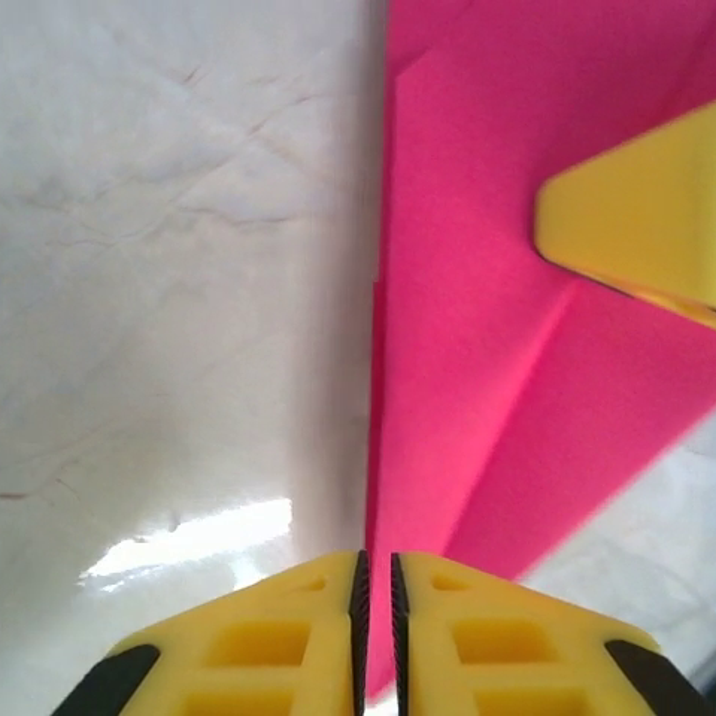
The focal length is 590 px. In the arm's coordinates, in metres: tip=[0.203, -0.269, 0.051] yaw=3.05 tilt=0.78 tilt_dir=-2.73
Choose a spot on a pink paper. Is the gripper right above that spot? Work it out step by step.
Pink paper: pixel (530, 387)
Going straight down, the gripper lands at: (256, 514)
Offset right in the picture ≈ 0.052 m
Offset up in the picture ≈ 0.025 m
Picture right, in the arm's axes = (cos(yaw), sin(yaw)) = (cos(3.05), sin(3.05)) = (-0.996, 0.091)
Picture up, in the arm's axes = (-sin(yaw), cos(yaw)) = (-0.091, -0.996)
Move = offset right · picture right + offset up · picture up = 0.052 · (-0.996, 0.091) + 0.025 · (-0.091, -0.996) = (-0.054, -0.020) m
Target = tip + move = (0.203, -0.269) + (-0.054, -0.020) = (0.149, -0.289) m
Length of the move = √((-0.054)² + (-0.020)²) = 0.058 m
Lined up (within 0.02 m)? 0.058 ≥ 0.02, so no
